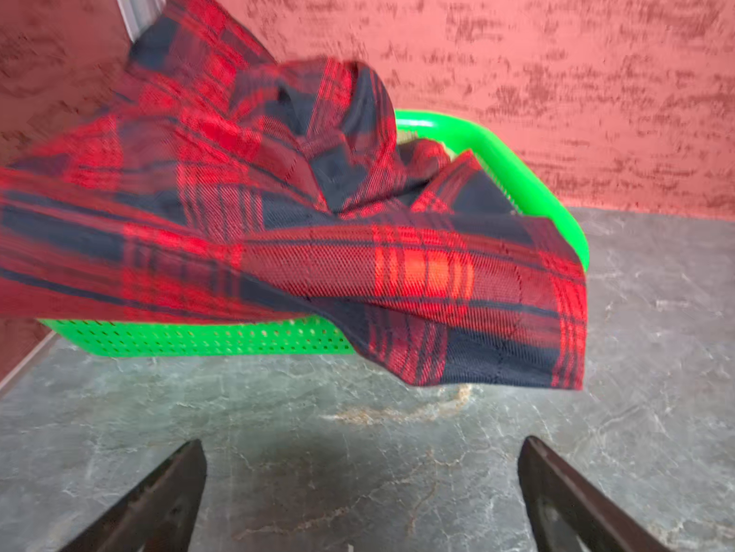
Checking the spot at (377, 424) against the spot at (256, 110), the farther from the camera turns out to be the spot at (377, 424).
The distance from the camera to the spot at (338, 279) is 103 millimeters.
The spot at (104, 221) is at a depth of 97 millimeters.
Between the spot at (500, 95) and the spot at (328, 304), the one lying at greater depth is the spot at (500, 95).
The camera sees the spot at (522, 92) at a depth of 373 millimeters.
